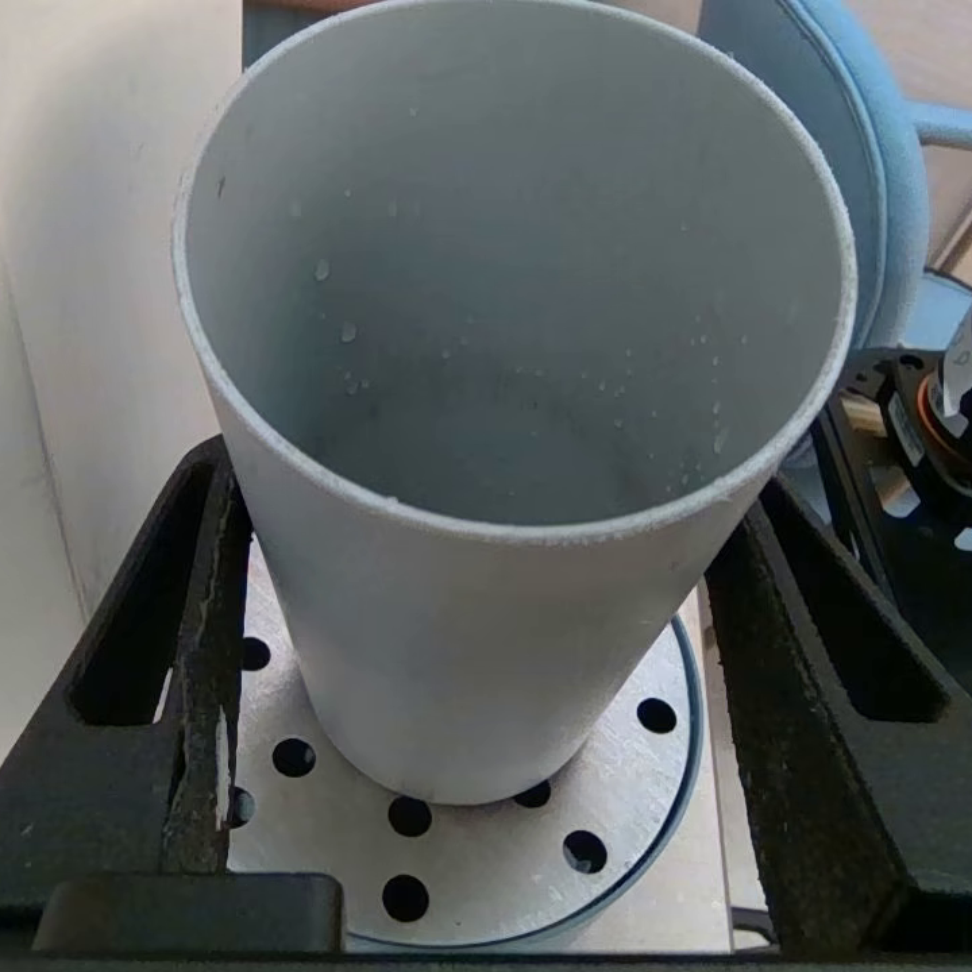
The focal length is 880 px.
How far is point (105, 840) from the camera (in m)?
0.073
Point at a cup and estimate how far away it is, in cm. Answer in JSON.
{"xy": [516, 254], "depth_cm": 14.8}
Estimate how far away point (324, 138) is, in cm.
12.6
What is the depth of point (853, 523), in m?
0.375
